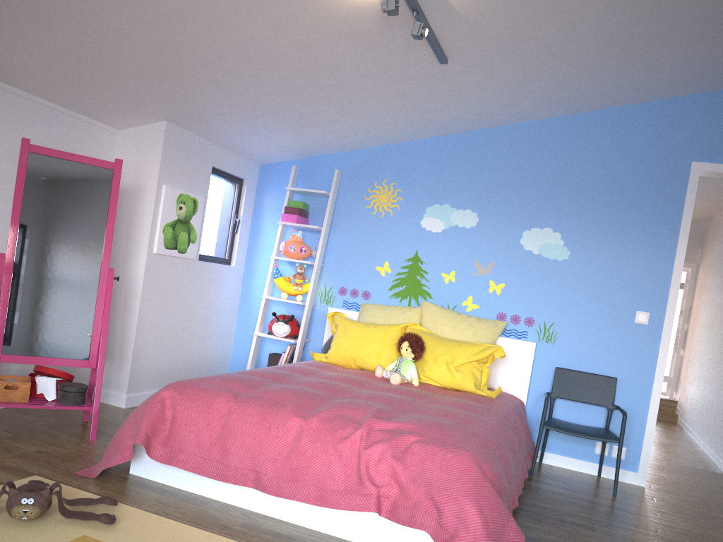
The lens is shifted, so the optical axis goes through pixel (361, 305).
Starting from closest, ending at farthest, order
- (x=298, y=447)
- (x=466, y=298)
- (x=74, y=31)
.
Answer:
(x=298, y=447)
(x=74, y=31)
(x=466, y=298)

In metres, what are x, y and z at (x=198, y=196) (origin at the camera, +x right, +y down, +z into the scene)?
(-1.13, -0.76, 4.35)

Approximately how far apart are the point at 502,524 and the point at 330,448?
2.34 feet

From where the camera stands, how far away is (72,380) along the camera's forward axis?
3.41 m

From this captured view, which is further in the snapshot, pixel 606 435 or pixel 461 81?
pixel 606 435

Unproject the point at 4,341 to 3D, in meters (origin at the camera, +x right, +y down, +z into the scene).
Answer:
(-1.79, 0.18, 3.14)

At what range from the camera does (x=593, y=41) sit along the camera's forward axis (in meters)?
3.18

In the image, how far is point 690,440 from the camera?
7.86 metres

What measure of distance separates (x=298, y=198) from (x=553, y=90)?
81.7 inches

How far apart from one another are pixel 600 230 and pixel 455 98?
1.33 metres

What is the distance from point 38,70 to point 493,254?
2985 mm

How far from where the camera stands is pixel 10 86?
3.29m

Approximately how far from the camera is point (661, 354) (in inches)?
160

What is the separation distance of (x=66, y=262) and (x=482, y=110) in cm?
270

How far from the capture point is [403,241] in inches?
183

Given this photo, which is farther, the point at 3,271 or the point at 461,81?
the point at 461,81

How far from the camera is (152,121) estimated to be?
3.93 m

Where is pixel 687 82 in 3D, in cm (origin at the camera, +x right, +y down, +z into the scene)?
(199, -136, 382)

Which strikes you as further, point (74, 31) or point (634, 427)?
point (634, 427)

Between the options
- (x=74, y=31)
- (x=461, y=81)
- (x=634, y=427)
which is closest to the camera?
(x=74, y=31)

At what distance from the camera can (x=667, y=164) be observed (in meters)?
4.07

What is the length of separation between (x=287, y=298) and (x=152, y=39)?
2.29m

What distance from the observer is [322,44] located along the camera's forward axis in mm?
3028
